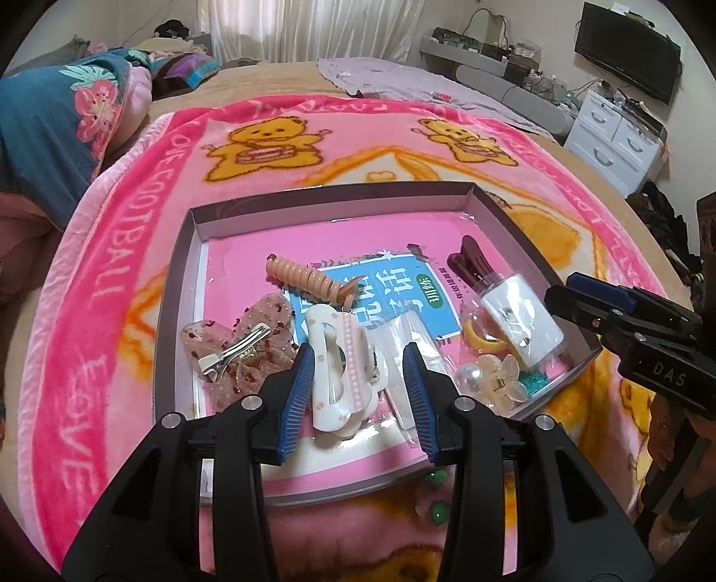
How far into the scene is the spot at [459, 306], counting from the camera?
About 21.0cm
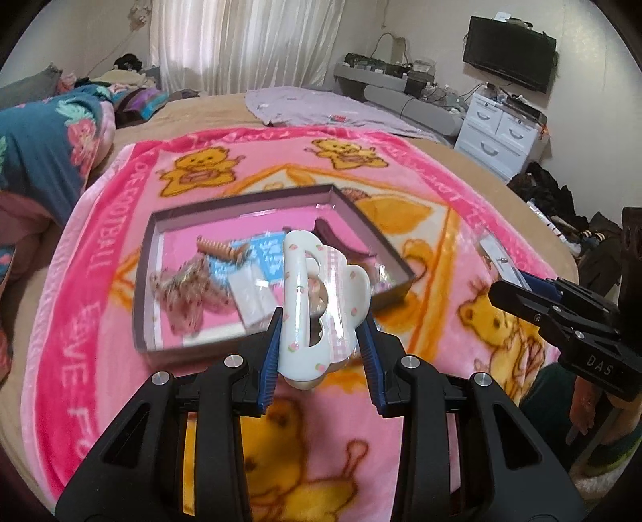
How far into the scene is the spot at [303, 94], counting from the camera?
About 133.6cm
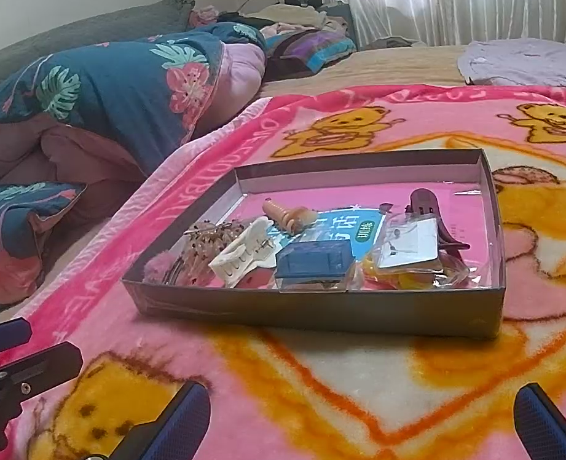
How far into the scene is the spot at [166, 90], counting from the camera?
About 64.5cm
